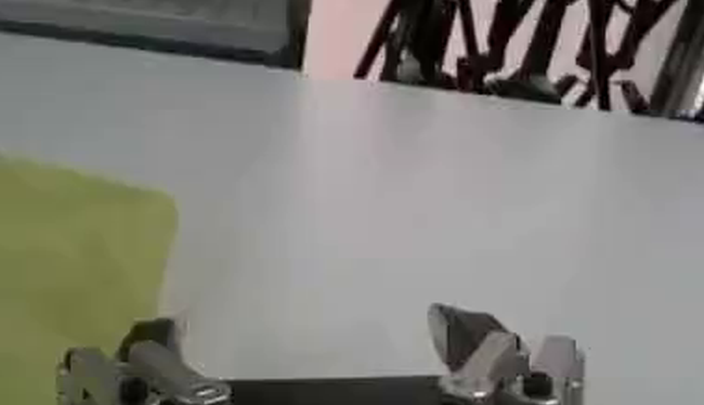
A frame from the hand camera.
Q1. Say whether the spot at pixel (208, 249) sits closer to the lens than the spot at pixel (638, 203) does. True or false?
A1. true

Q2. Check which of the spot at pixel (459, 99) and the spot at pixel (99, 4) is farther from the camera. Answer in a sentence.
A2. The spot at pixel (99, 4) is more distant.

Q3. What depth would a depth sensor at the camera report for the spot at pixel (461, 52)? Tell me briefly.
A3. About 127.1 centimetres from the camera.

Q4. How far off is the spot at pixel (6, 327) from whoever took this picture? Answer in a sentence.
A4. It's about 22.3 centimetres away.

